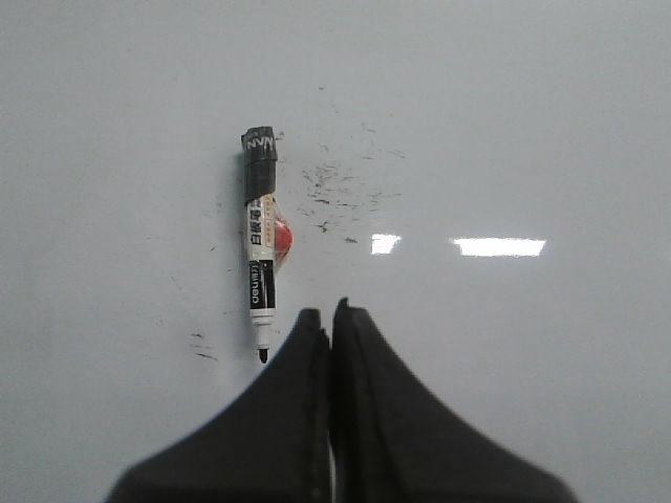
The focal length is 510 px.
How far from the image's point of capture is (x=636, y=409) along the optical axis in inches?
12.77

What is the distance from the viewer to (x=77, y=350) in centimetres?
31.9

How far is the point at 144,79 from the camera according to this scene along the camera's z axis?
33.5 cm

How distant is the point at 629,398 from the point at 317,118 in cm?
26.5

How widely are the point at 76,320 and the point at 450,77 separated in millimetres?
283

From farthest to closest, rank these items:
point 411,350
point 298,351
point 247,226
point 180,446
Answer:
point 411,350
point 247,226
point 298,351
point 180,446

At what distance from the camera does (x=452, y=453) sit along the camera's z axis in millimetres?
66

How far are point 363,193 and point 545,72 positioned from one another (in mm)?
146

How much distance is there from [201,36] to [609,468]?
37.7cm

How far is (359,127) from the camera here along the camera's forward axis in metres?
0.334

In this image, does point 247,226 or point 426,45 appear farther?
point 426,45

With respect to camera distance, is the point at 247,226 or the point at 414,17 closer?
the point at 247,226

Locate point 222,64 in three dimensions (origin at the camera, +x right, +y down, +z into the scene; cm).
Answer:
(-7.4, -10.7, 33.6)

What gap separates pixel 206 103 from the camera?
33.3 cm

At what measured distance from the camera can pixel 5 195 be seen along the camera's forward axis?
32.6 centimetres

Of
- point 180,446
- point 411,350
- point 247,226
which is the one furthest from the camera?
point 411,350

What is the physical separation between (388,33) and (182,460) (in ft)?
1.066

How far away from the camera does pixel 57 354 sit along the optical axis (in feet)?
1.045

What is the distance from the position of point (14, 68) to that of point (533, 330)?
375 mm

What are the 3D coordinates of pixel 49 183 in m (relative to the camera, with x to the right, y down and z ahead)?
(-0.181, -0.028, 0.327)

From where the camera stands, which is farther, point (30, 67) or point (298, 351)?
point (30, 67)

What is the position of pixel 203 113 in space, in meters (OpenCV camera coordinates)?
(-0.085, -0.074, 0.333)

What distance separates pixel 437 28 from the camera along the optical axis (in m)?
0.342
